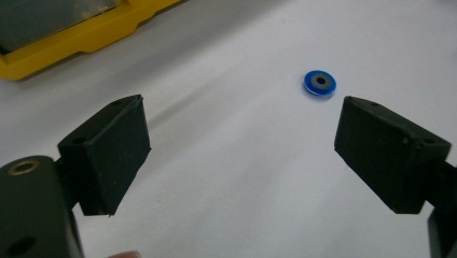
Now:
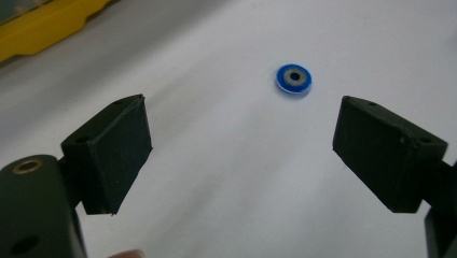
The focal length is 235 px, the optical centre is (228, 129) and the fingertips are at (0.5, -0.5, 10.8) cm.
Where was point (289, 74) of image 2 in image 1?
[315, 78]
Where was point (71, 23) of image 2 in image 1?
[125, 27]
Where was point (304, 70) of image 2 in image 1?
[329, 76]
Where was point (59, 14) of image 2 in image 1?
[118, 19]
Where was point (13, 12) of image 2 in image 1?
[81, 17]
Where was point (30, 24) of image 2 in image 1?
[94, 26]
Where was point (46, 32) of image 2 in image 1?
[105, 34]
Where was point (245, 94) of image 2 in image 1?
[275, 94]
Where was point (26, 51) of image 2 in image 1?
[86, 49]
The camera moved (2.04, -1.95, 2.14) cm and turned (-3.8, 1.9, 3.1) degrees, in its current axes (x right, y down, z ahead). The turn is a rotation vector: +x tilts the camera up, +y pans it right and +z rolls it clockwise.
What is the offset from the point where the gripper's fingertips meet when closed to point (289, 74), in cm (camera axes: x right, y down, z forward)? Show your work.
In image 1: (315, 78)
Lens distortion: small
With the camera's turn undone = (315, 78) rotated by (3.8, -1.9, -3.1) degrees = (304, 58)
Disparity in y = 58 - 74 = -16 px
Pixels from centre = 58 - 129 = -71 px
Depth = (focal length · move down - pixels from centre · move ahead) / disparity = (235 · (-1.95) - (-71) · 2.14) / (-16) = (-458.25 - (-151.94)) / (-16) = -306.31 / (-16) = 19.1 cm
Right of the camera = (x - centre x) · depth / focal length = (289 - 228) · 19.1 / 235 = 5.0 cm
Down from the camera = (y - centre y) · depth / focal length = (74 - 129) · 19.1 / 235 = -4.5 cm
Offset = (right, down, depth) - fingertips = (5.0, -4.5, 19.1) - (0.5, -0.5, 10.8) = (4.5, -4.0, 8.3) cm
Between the fingers? no
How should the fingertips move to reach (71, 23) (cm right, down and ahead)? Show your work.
In image 1: (125, 27)
Lens distortion: small
With the camera's turn undone = (125, 27) rotated by (3.8, -1.9, -3.1) degrees = (106, 12)
Disparity in x = 106 - 71 = 35 px
Pixels from centre = 106 - 228 = -122 px
Depth = (focal length · move right - pixels from centre · move ahead) / disparity = (235 · 2.04 - (-122) · 2.14) / 35 = (479.4 - (-261.08)) / 35 = 740.48 / 35 = 21.2 cm
Right of the camera ≈ -14.4 cm
Down from the camera ≈ -9.7 cm
Offset = (right, down, depth) - fingertips = (-14.4, -9.7, 21.2) - (0.5, -0.5, 10.8) = (-14.9, -9.2, 10.4) cm
Between the fingers? no
